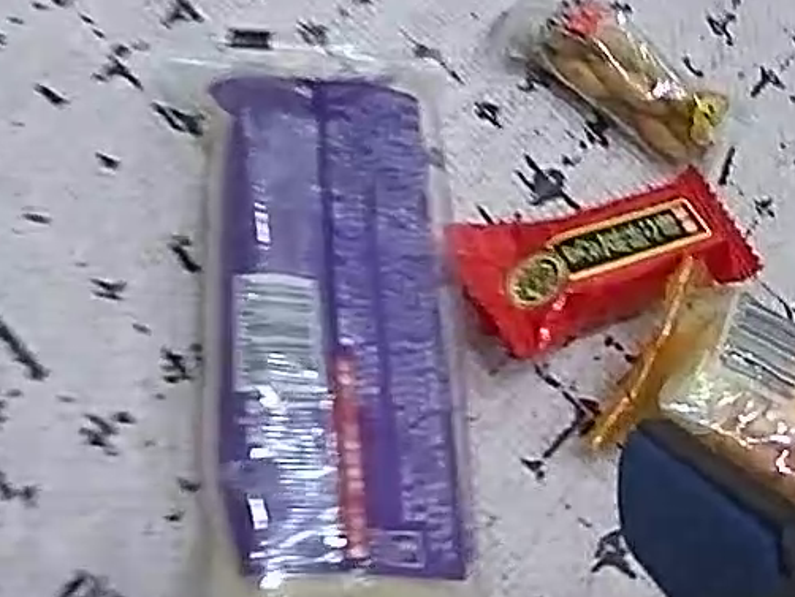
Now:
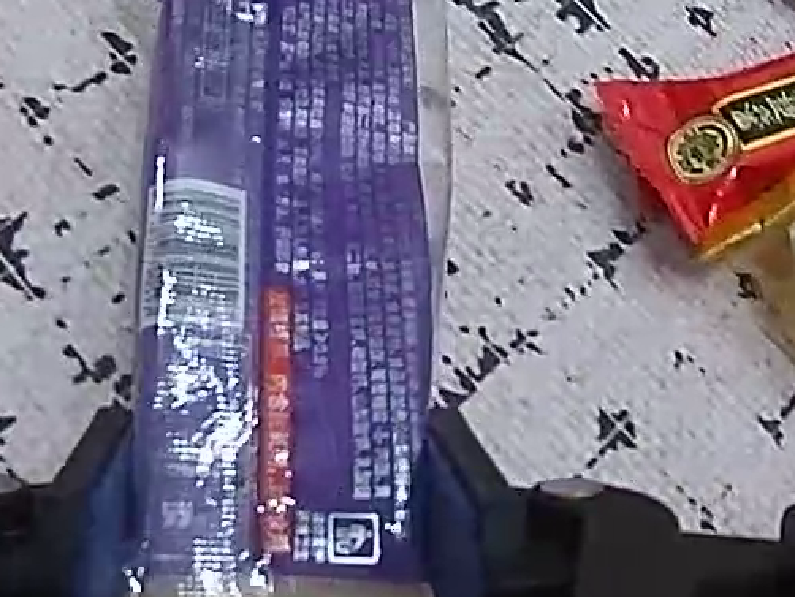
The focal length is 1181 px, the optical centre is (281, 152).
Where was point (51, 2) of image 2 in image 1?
out of view
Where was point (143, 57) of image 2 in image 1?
out of view
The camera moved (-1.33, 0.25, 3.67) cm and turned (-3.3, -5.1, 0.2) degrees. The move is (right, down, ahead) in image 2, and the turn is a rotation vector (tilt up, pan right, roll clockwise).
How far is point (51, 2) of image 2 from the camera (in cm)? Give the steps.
In image 1: out of view, so can't triangulate
Depth by eye ≈ 21.1 cm
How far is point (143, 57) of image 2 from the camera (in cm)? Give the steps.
In image 1: out of view, so can't triangulate
Depth by eye ≈ 20.8 cm
